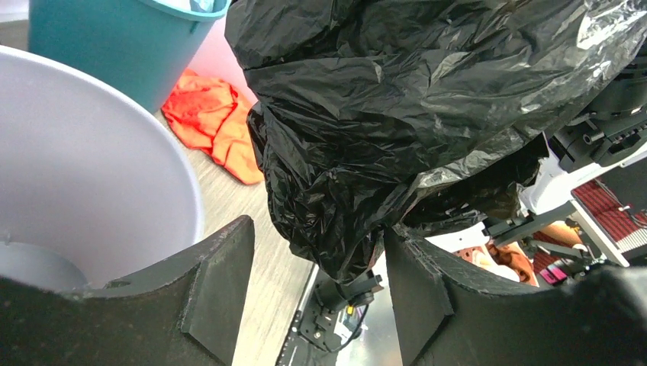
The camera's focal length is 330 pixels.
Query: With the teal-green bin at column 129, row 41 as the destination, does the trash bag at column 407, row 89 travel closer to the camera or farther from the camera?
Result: farther
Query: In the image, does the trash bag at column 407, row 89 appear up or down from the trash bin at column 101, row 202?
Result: up
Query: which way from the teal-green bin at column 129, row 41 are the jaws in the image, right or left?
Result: right
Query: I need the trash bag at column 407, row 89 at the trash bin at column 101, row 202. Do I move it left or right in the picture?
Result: left
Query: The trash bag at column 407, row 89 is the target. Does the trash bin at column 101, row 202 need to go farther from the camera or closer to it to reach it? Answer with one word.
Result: closer
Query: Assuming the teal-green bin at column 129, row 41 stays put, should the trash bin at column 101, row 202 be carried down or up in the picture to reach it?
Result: up
